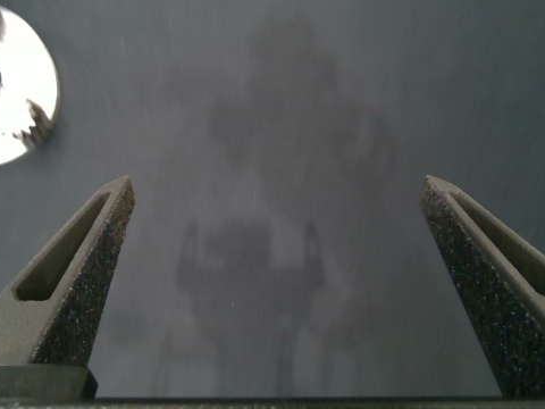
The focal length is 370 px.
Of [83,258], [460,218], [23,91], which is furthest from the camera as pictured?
[23,91]

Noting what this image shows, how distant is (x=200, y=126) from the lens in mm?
333

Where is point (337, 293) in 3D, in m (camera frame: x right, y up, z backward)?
(0.059, -0.082, -0.343)

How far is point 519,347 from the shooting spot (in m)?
0.083

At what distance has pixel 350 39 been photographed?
0.347m

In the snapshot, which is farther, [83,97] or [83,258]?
[83,97]

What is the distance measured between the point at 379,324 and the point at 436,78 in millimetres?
233

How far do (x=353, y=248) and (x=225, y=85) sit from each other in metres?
0.190

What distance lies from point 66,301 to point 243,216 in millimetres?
262

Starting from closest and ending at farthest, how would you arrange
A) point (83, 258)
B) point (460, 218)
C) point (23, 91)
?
point (83, 258), point (460, 218), point (23, 91)

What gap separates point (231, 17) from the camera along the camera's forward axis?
1.105 ft

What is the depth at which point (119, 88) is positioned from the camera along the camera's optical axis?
326 mm

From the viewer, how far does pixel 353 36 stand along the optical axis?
348 mm

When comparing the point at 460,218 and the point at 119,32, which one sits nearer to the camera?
the point at 460,218

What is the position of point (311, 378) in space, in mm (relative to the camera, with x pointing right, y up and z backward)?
(35, -159, -338)

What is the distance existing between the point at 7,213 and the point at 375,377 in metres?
0.367

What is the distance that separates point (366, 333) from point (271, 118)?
21.5 centimetres

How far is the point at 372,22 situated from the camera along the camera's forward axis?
1.148 feet

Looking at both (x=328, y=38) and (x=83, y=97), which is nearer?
(x=83, y=97)

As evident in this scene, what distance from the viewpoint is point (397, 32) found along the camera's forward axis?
1.155 ft

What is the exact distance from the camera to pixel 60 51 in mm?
321

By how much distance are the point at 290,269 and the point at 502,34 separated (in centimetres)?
29.7

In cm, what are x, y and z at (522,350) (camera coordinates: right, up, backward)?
(5.2, -3.1, -8.2)
